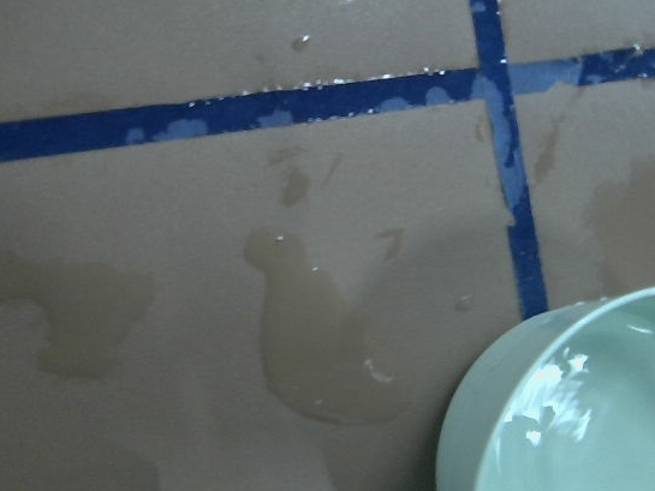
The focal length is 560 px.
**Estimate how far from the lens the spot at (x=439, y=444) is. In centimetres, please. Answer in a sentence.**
The spot at (x=439, y=444) sits 16.4 centimetres from the camera.

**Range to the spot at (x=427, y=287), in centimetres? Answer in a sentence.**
Along the camera's viewing axis, the spot at (x=427, y=287) is 17.1 centimetres out.

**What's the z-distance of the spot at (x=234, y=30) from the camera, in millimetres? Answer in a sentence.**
From where the picture was taken, the spot at (x=234, y=30) is about 157 millimetres away.

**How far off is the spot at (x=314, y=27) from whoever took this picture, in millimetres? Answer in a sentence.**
Relative to the camera, the spot at (x=314, y=27) sits at a depth of 162 millimetres.

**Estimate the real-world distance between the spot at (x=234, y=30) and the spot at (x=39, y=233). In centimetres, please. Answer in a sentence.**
Taking depth into account, the spot at (x=234, y=30) and the spot at (x=39, y=233) are 7.6 centimetres apart.

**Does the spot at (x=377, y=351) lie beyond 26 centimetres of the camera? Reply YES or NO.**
NO

